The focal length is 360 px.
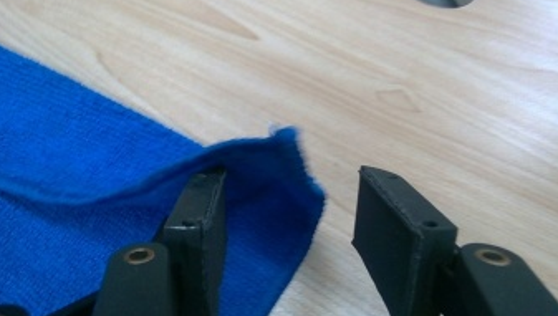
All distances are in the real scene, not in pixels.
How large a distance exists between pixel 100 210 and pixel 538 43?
233mm

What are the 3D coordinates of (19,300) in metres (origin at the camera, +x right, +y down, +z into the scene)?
(-0.071, 0.039, 0.093)

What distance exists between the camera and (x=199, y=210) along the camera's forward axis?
0.249 ft

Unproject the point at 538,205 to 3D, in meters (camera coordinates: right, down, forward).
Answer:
(0.109, 0.020, 0.155)

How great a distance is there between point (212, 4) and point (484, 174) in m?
0.153

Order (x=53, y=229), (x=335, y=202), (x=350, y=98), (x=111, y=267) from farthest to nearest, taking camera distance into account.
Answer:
(x=350, y=98) → (x=335, y=202) → (x=53, y=229) → (x=111, y=267)

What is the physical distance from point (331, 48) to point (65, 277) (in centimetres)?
15.0

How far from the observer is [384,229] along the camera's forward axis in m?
0.084

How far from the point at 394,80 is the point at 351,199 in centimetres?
6.9

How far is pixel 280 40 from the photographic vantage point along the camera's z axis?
0.594 ft

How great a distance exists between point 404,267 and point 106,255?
0.274 ft

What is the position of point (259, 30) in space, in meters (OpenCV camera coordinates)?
(-0.010, -0.064, 0.182)

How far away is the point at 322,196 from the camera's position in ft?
0.397

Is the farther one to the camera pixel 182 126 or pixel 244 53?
pixel 244 53

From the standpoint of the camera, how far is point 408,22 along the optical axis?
19.9cm

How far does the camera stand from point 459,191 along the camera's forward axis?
6.04 inches

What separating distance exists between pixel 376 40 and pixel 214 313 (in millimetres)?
161

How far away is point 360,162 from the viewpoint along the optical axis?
0.153m

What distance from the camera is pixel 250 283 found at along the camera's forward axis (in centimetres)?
12.4

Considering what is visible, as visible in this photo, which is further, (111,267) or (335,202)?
(335,202)

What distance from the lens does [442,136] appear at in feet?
0.545

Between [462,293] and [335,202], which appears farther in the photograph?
[335,202]

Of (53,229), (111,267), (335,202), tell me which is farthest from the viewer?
(335,202)
